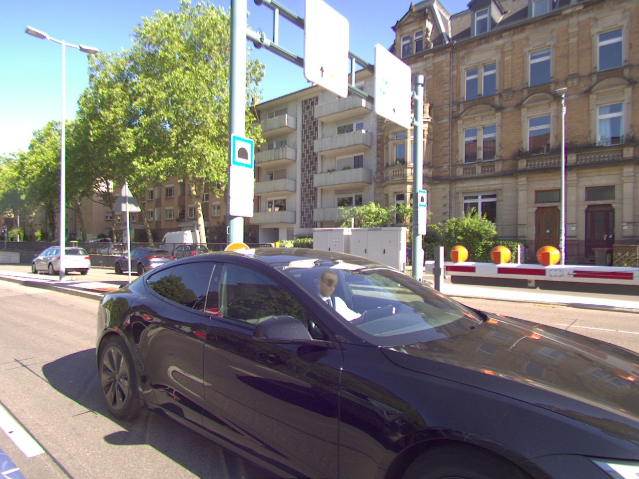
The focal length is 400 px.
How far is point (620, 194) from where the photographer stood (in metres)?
21.7

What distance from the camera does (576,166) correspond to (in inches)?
886

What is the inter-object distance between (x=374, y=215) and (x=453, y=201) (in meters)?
5.37

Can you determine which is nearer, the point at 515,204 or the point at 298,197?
the point at 515,204

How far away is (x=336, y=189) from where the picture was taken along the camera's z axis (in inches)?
1296

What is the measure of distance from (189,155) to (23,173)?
35914mm

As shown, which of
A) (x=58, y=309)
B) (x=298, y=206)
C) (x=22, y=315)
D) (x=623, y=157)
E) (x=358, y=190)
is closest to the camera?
(x=22, y=315)

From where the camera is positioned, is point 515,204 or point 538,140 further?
point 538,140

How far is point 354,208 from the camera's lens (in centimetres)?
3008

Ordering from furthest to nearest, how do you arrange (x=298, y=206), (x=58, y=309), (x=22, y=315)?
(x=298, y=206)
(x=58, y=309)
(x=22, y=315)

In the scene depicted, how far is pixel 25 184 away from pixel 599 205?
56522mm

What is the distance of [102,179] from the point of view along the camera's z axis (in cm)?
4155

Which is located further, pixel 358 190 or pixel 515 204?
pixel 358 190

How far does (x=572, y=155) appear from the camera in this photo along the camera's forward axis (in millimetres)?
22682

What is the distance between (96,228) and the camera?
6525 centimetres

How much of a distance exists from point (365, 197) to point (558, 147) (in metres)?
12.7

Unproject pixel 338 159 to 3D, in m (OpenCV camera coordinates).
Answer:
(1.51, -6.37, 32.86)

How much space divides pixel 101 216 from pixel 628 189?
6930 cm

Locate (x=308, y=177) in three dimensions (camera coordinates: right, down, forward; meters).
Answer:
(-1.03, -5.44, 36.13)

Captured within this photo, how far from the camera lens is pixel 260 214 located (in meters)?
36.5

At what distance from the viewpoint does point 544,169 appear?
76.6 feet

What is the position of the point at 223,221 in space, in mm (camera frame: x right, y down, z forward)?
(-9780, -1790, 39708)

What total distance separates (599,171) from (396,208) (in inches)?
440
